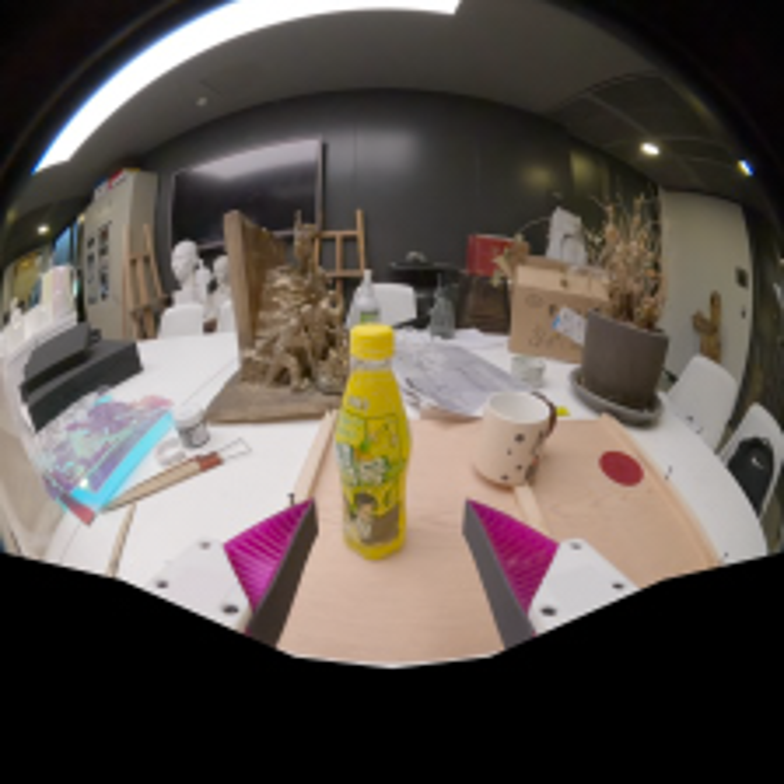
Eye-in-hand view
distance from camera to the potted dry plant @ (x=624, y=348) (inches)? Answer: 18.7 inches.
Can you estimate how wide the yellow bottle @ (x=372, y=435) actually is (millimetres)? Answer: 53 millimetres.
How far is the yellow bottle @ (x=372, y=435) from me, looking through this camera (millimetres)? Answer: 220 millimetres.
